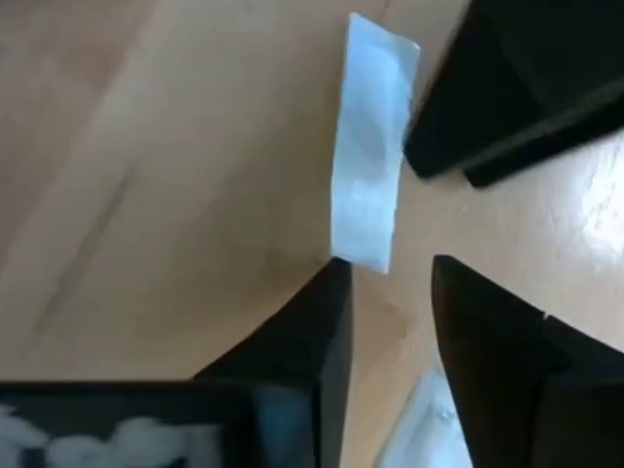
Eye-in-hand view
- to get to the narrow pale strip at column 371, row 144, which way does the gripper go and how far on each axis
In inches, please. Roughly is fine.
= 0 to the left, 1 up, 1 forward
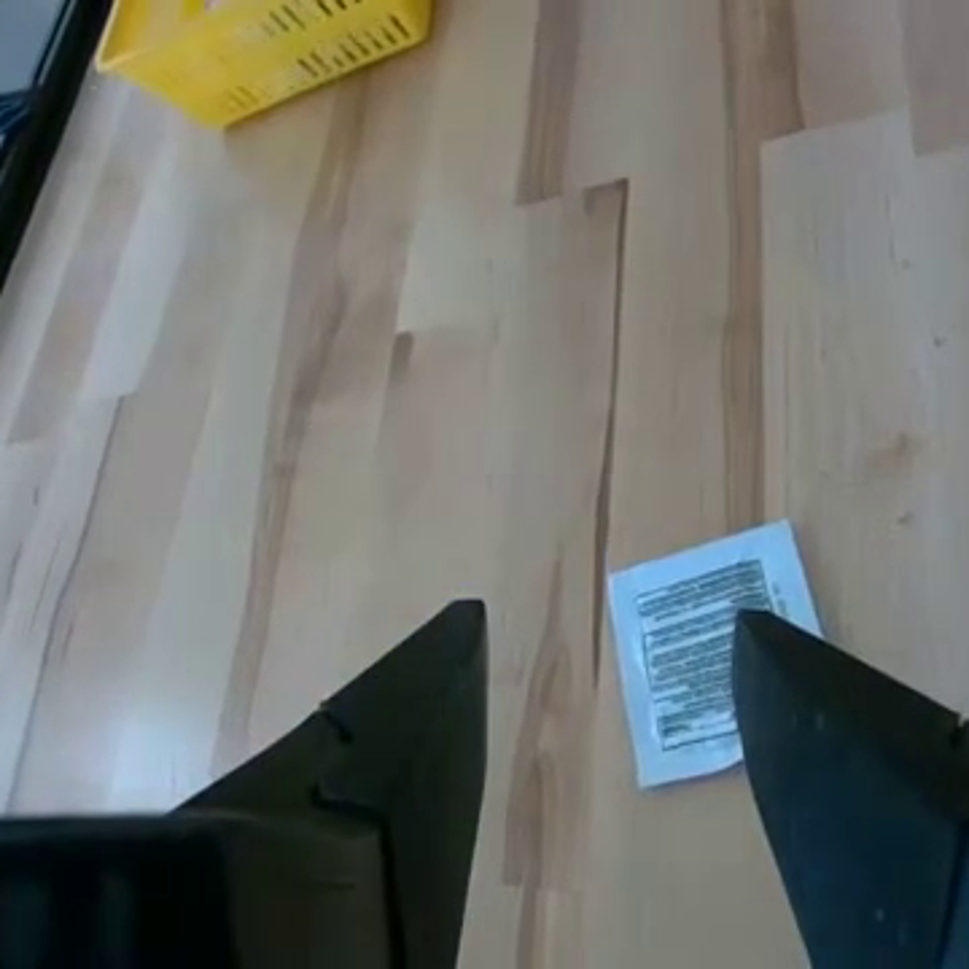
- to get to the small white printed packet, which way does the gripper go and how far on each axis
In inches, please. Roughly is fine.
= 1 to the right, 2 down, 4 forward
